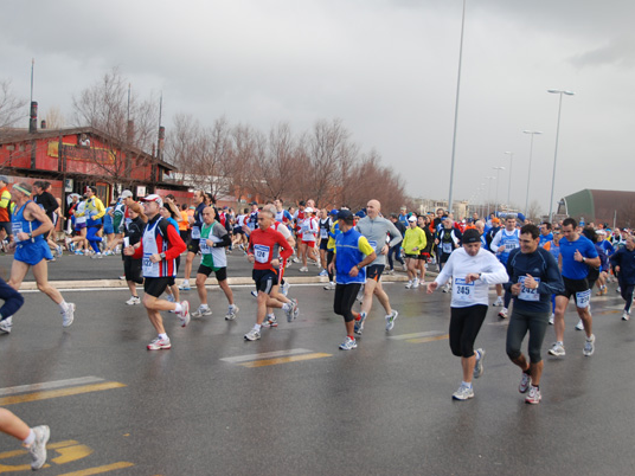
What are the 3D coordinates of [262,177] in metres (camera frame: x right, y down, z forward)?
(-4.02, -4.46, 50.12)

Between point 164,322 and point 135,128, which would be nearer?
point 164,322

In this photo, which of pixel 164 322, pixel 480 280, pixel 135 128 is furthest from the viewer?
pixel 135 128

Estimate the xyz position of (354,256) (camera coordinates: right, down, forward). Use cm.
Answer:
(50, 25, 918)

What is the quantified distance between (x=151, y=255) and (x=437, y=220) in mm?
13563

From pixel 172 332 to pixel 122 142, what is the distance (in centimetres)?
2705

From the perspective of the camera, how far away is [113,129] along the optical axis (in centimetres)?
3479

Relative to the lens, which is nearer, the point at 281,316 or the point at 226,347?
the point at 226,347

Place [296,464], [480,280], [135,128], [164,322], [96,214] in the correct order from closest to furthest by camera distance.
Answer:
[296,464]
[480,280]
[164,322]
[96,214]
[135,128]

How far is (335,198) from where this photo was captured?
5177 cm

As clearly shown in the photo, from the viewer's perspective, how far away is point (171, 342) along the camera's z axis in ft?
29.0

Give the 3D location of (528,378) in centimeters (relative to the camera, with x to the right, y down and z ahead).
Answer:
(219, 145, 709)

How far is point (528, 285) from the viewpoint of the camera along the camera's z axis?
677 cm

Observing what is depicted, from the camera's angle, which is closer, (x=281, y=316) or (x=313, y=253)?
(x=281, y=316)

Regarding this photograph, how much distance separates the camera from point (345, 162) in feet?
166

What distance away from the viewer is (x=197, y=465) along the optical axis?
467cm

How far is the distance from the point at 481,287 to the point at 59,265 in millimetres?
12017

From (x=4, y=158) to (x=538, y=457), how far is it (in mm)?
36782

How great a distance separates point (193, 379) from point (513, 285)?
3.39 metres

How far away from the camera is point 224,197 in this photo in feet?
174

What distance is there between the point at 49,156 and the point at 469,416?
38.4 meters

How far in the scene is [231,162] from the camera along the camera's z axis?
160 feet

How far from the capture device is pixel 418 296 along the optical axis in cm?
1574
